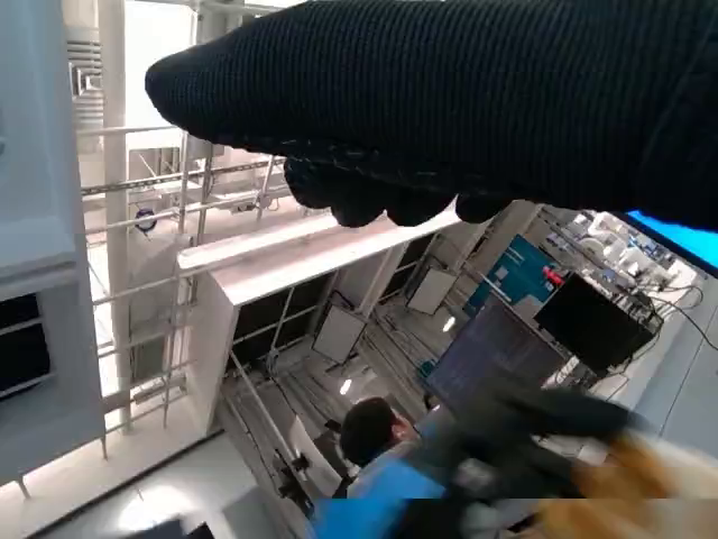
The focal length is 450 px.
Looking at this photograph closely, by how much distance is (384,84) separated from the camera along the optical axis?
0.200 ft

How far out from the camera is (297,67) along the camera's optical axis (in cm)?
6.6

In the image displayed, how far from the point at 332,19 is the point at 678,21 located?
0.04m

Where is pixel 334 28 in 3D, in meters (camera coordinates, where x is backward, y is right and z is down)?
(-0.063, -0.003, -0.034)

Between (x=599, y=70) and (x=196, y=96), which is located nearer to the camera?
(x=599, y=70)

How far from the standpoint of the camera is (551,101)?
0.175ft

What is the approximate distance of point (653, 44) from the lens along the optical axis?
4.7 cm

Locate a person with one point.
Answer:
(370, 431)

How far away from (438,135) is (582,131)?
1.8 centimetres

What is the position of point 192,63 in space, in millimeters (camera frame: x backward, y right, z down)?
(-76, -28, -35)

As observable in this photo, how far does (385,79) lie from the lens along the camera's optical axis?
0.06m

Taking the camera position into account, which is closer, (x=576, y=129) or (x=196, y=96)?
(x=576, y=129)

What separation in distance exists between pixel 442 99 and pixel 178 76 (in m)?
0.05

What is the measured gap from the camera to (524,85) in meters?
0.05

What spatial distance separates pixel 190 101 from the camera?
0.08m

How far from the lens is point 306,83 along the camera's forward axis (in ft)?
0.22

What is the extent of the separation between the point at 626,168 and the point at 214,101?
62 millimetres
